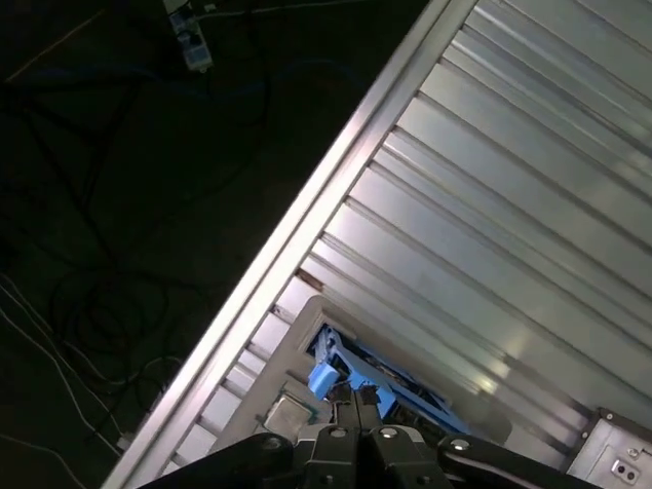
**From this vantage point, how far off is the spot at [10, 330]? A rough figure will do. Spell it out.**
One hundred eighteen centimetres.

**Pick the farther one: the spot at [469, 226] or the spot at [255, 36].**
The spot at [255, 36].

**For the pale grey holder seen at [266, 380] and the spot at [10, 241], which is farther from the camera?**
The spot at [10, 241].

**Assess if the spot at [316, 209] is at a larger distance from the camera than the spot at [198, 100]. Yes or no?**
No.

